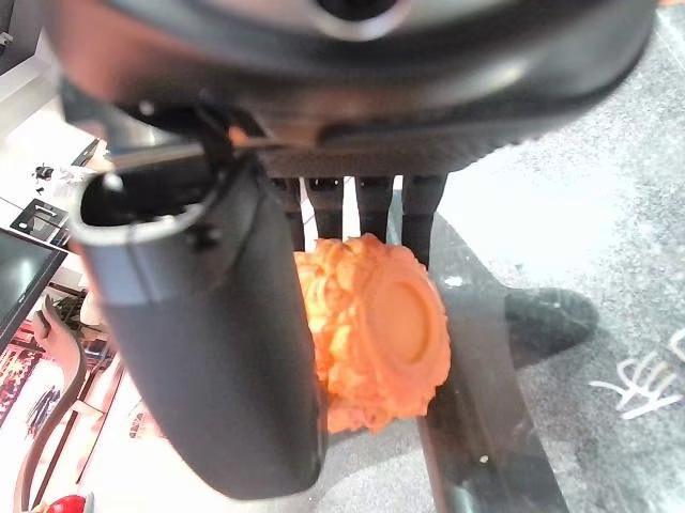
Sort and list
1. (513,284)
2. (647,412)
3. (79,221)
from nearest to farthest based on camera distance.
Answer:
(79,221)
(647,412)
(513,284)

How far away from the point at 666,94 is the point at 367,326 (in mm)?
149

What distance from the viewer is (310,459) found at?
7.2 centimetres

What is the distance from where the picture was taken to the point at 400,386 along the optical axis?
106 millimetres

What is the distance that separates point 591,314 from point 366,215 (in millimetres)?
91

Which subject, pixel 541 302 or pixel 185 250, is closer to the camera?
pixel 185 250

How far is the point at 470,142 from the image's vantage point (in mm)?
60

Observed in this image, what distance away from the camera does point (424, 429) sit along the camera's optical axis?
0.15 meters

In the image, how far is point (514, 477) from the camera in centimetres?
11.7

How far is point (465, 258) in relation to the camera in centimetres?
17.3

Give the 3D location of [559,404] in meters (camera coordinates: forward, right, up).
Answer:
(0.116, 0.079, -0.051)

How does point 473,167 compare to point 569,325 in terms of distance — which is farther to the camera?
point 473,167

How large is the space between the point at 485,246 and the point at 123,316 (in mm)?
160

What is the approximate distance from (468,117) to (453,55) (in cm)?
1.0

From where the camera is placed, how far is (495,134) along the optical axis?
5.6 cm

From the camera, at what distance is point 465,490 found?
0.13 m

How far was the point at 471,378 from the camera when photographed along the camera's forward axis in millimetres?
144

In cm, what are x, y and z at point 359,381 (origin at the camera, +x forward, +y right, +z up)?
(10.1, 0.6, -3.6)

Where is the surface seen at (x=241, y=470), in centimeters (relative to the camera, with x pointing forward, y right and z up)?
(6.3, -1.9, -4.0)

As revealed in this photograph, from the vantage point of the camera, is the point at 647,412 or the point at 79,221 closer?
the point at 79,221

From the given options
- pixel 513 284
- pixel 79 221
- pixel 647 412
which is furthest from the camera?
pixel 513 284

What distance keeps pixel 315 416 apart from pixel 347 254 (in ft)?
0.18

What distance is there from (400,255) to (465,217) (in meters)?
0.08
